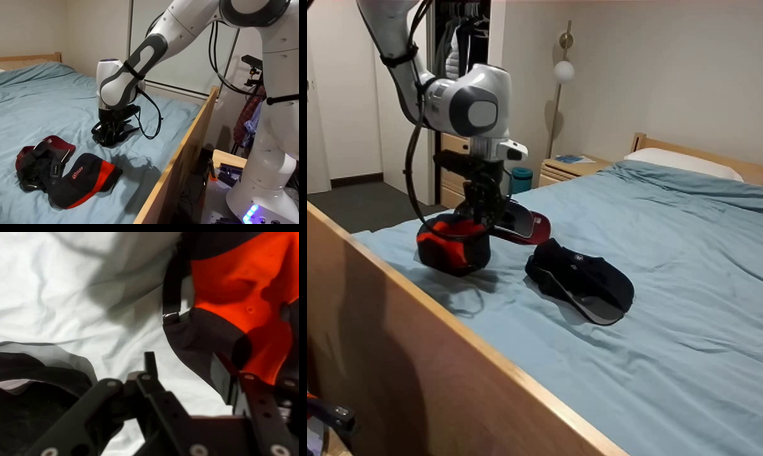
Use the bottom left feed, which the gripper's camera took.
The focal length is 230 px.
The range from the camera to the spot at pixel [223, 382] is 15.4 centimeters.
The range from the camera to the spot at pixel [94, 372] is 30.2 centimeters.
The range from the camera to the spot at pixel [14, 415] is 22.7 centimeters.
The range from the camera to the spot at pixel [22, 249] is 24.1 centimeters.
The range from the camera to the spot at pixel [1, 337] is 27.0 centimeters.
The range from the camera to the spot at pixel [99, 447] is 10.3 centimeters.
